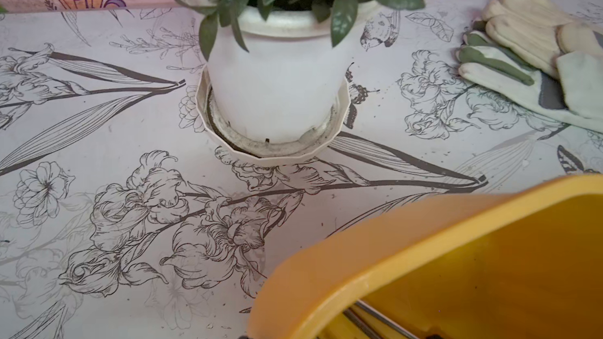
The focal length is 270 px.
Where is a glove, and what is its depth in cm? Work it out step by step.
Pixel: (580, 100)
Endpoints: (557, 120), (576, 51)
Size in the image = √((576 − 557)² + (120 − 51)²) = 72 px
Actual size ≈ 7.5 cm
Depth = focal length × actual size ÷ size in the image = 270 × 7.5 ÷ 72 = 28.1 cm
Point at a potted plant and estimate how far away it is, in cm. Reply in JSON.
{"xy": [287, 12], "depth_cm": 15.3}
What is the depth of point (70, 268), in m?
0.240
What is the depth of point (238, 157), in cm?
27.5
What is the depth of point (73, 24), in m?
0.361
